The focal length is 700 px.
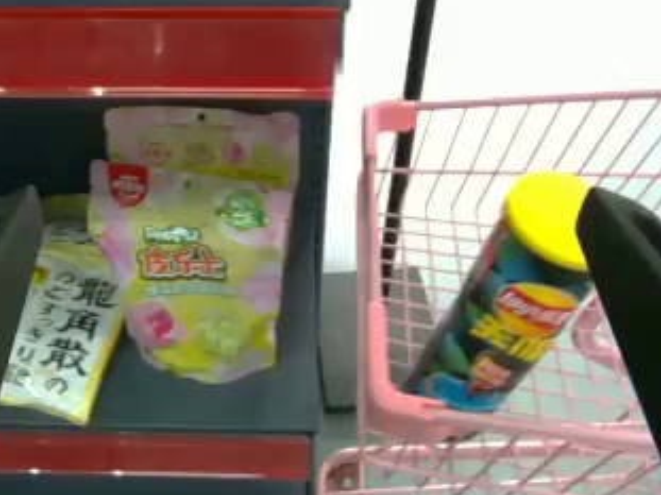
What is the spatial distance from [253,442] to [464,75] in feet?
5.225

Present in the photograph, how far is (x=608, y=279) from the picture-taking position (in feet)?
0.383

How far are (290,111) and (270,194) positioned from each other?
0.326ft

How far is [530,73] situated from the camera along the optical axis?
6.657ft

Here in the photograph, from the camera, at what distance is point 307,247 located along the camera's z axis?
2.439 ft

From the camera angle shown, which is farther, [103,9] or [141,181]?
[141,181]

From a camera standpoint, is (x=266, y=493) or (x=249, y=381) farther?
(x=266, y=493)

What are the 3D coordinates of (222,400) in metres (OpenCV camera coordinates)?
(-0.102, 0.142, 0.642)

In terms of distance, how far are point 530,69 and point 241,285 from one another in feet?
5.528

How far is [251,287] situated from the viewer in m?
0.580

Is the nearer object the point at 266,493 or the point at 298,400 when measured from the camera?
the point at 298,400

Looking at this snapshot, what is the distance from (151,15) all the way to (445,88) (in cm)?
172.9

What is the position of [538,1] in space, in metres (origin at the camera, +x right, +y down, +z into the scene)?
(0.651, -0.782, 2.275)

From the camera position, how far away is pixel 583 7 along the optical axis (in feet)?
7.413

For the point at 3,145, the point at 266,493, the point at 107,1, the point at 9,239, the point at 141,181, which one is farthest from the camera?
the point at 266,493

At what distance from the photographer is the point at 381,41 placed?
6.611 feet

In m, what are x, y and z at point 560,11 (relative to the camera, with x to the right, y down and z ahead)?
(0.705, -0.736, 2.245)

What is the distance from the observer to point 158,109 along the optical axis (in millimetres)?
598

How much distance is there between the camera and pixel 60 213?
0.755 m

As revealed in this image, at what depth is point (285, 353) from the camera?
0.677 meters

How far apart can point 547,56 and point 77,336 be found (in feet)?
5.884

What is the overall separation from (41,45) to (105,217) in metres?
0.279

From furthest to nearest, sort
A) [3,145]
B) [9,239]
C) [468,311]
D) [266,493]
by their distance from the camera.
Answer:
[266,493]
[3,145]
[468,311]
[9,239]
